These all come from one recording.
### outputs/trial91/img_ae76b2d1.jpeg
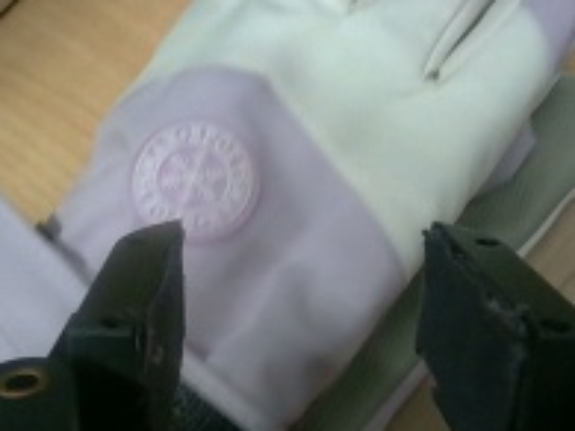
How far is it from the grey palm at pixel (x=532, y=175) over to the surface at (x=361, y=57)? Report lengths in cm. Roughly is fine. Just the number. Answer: 7
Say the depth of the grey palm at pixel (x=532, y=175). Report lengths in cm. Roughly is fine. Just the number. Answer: 20
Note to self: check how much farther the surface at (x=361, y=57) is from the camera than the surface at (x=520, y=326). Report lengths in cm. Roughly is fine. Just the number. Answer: 9
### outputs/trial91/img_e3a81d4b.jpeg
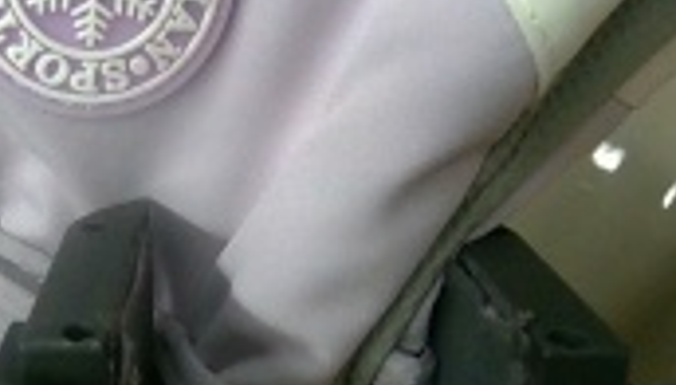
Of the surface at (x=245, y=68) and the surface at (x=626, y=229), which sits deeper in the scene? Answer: surface at (x=626, y=229)
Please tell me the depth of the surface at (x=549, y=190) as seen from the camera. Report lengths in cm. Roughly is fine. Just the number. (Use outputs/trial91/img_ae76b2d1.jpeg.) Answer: 20
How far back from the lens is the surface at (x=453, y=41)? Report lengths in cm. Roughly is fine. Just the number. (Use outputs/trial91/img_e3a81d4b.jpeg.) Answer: 8
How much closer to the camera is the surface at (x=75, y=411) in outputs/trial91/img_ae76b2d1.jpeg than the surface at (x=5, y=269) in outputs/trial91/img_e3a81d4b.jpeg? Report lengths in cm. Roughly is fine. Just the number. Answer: 3
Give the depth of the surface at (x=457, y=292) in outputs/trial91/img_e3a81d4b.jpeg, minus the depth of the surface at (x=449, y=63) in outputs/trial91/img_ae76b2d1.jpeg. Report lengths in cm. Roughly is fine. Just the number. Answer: -8
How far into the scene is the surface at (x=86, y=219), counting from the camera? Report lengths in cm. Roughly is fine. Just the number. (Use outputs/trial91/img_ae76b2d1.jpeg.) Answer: 15
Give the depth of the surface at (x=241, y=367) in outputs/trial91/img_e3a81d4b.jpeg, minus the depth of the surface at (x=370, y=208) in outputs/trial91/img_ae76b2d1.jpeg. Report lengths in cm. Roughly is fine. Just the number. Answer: -7
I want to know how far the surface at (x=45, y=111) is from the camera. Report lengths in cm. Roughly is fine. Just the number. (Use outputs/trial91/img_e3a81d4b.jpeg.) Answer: 9
